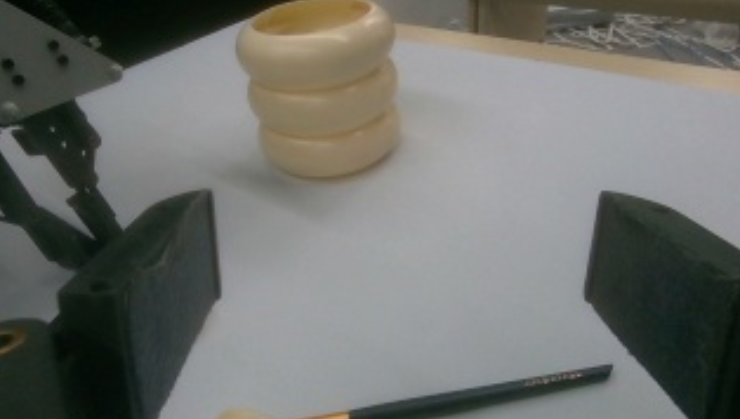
### Which one is more distant from the lens: the thin brush at [423, 408] or the cup at [324, 83]?
It's the cup.

### Tell me which of point [595, 194] and point [177, 24] is more distant from the lens.
My answer is point [177, 24].

### If you measured straight from point [731, 52] to the cup at [324, 83] with a ruler, what would you get?
2242 mm

### Need to know if point [592, 3] is further from the camera than point [592, 97].
Yes.

### Hey, which is nearer the camera, point [34, 170] or point [144, 316]?
Point [144, 316] is nearer the lens.

